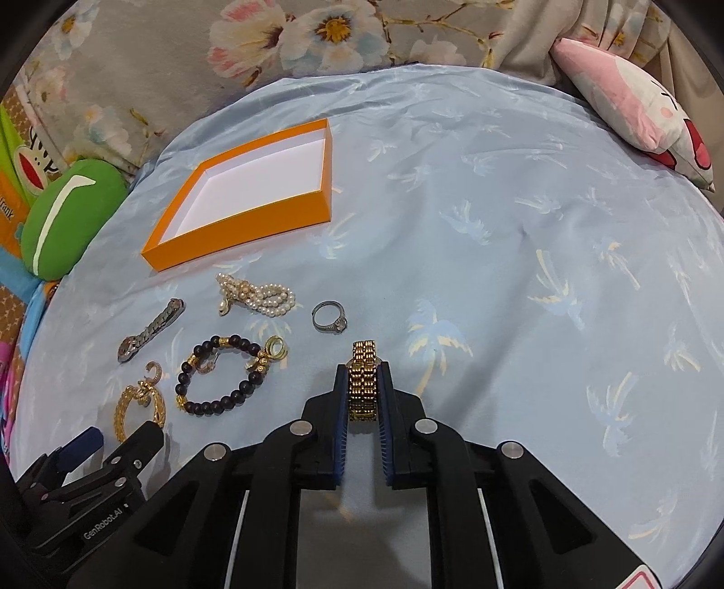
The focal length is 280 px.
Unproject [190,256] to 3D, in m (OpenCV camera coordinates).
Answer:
(-0.169, -0.047, 0.233)

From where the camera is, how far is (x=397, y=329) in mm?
155

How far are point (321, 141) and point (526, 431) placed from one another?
15.40 inches

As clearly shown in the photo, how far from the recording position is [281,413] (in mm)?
139

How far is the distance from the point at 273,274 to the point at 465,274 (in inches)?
5.26

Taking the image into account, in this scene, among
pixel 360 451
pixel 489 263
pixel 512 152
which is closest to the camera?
pixel 360 451

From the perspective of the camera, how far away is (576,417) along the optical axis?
4.10 inches

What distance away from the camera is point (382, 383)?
10.6 centimetres

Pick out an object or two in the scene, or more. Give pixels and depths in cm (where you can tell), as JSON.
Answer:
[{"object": "gold watch", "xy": [363, 383], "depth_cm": 12.1}, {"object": "pink cushion", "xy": [634, 113]}, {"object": "blue cloth", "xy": [543, 271], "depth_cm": 15.4}, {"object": "empty orange box", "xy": [246, 226], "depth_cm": 21.8}]

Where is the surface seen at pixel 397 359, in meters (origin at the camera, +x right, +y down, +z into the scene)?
(0.018, 0.029, 0.145)

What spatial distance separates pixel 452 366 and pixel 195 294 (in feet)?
0.67

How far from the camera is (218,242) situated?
0.742 feet

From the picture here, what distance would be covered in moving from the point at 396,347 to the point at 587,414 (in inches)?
4.51

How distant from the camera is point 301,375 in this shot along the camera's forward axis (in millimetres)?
150

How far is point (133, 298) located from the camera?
0.23m

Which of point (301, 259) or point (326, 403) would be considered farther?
point (301, 259)

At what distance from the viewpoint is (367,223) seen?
214 millimetres

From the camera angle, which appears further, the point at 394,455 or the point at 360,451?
the point at 360,451
